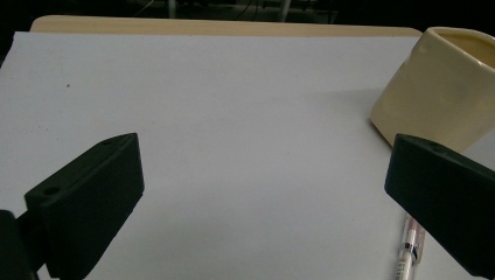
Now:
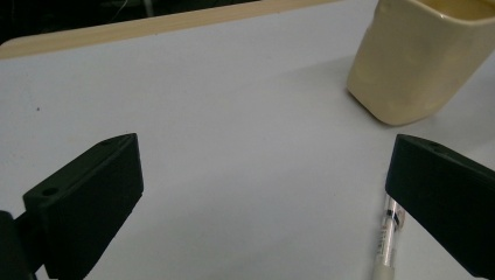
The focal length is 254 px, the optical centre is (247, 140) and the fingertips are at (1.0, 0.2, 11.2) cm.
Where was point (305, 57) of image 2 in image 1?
[331, 83]
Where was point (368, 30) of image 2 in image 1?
[402, 67]
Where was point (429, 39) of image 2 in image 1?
[464, 83]
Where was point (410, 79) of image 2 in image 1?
[439, 119]
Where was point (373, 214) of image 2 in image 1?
[390, 245]
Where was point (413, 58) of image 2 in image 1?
[446, 100]
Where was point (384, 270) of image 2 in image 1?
out of view
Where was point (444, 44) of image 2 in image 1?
[478, 91]
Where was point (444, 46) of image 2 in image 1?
[478, 92]
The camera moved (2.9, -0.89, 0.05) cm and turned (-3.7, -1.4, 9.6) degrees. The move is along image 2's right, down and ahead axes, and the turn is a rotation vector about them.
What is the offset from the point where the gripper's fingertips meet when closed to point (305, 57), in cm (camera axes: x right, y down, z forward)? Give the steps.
Same point in image 1: (331, 83)
Lens distortion: small
Corrected for the turn = (331, 83) rotated by (3.7, 1.4, -9.6) degrees = (327, 51)
Parallax in x = 327 - 305 = 22 px
Pixels from centre = 327 - 247 = 80 px
Depth = (focal length * move right - pixels from centre * move ahead) / parallax = (254 * 2.9 - 80 * 0.05) / 22 = (736.6 - 4) / 22 = 732.6 / 22 = 33.3 cm
Right of the camera = (x - centre x) * depth / focal length = (305 - 247) * 33.3 / 254 = 7.6 cm
Down from the camera = (y - centre y) * depth / focal length = (57 - 140) * 33.3 / 254 = -10.9 cm
From the fingertips = (right, down, depth) - fingertips = (7.6, -10.9, 33.3) - (1.0, 0.2, 11.2) = (6.6, -11.1, 22.1) cm
If I closed now, would that point be between the fingertips? no
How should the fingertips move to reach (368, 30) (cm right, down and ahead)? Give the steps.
Same point in image 1: (402, 67)
Lens distortion: small
Corrected for the turn = (402, 67) rotated by (3.7, 1.4, -9.6) degrees = (398, 21)
Parallax in x = 398 - 368 = 30 px
Pixels from centre = 398 - 247 = 151 px
Depth = (focal length * move right - pixels from centre * move ahead) / parallax = (254 * 2.9 - 151 * 0.05) / 30 = (736.6 - 7.55) / 30 = 729.05 / 30 = 24.3 cm
Right of the camera = (x - centre x) * depth / focal length = (368 - 247) * 24.3 / 254 = 11.6 cm
Down from the camera = (y - centre y) * depth / focal length = (30 - 140) * 24.3 / 254 = -10.5 cm
From the fingertips = (right, down, depth) - fingertips = (11.6, -10.5, 24.3) - (1.0, 0.2, 11.2) = (10.6, -10.7, 13.1) cm
If I closed now, would that point be between the fingertips? no
